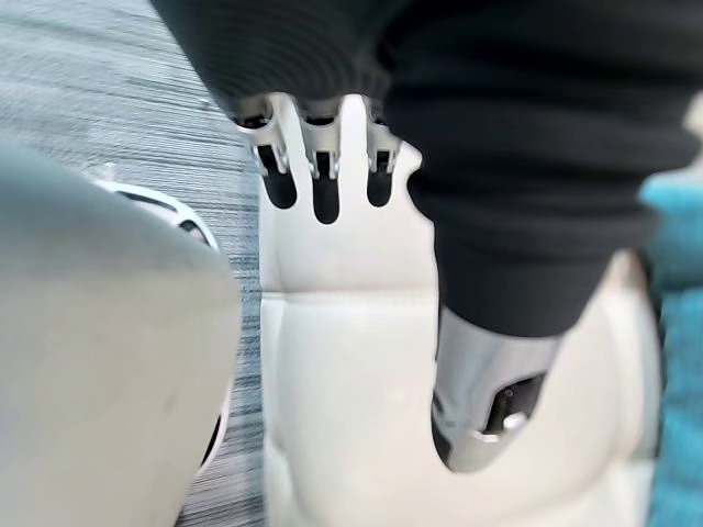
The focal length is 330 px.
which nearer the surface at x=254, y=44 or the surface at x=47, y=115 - the surface at x=254, y=44
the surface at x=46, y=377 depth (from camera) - 10 centimeters
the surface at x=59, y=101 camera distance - 51 centimeters
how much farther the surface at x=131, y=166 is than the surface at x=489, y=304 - 48 centimeters
